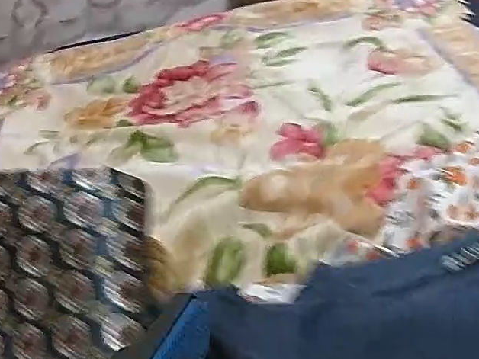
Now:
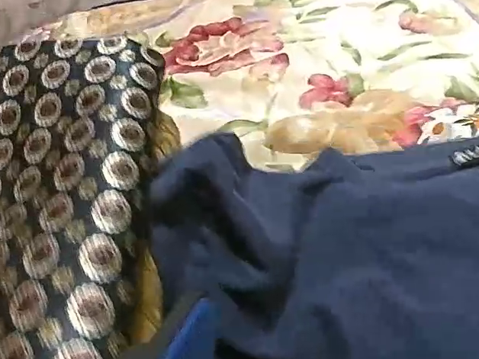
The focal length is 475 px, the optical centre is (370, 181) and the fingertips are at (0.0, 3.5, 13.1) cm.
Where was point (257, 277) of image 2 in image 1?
out of view
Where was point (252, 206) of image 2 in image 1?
[258, 354]
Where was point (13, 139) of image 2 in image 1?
[2, 287]
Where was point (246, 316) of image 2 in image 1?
out of view
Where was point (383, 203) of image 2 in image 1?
[380, 326]
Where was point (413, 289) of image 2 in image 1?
out of view
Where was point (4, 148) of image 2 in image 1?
out of view
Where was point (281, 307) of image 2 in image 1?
out of view
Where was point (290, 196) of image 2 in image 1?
[291, 328]
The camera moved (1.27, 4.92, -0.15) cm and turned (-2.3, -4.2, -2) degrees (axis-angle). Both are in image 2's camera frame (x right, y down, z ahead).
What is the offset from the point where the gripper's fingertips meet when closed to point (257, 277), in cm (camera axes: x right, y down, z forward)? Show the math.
In image 1: out of view, so can't triangulate
Depth ~ 17.0 cm
Right of the camera ~ -4.2 cm
Down from the camera ~ 3.6 cm
From the fingertips = (right, down, depth) - fingertips = (-4.2, 3.6, 17.0) - (0.0, 3.5, 13.1) = (-4.2, 0.1, 3.9) cm
Between the fingers? no
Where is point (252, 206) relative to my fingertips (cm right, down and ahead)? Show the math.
In image 1: (258, 354)
Lens distortion: too large to triangulate
Depth ~ 18.0 cm
Right of the camera = (x - centre x) * depth / focal length = (252 - 370) * 18.0 / 475 = -4.5 cm
Down from the camera = (y - centre y) * depth / focal length = (206 - 181) * 18.0 / 475 = 0.9 cm
From the fingertips = (right, down, depth) - fingertips = (-4.5, 0.9, 18.0) - (0.0, 3.5, 13.1) = (-4.5, -2.6, 4.9) cm
Between the fingers? no
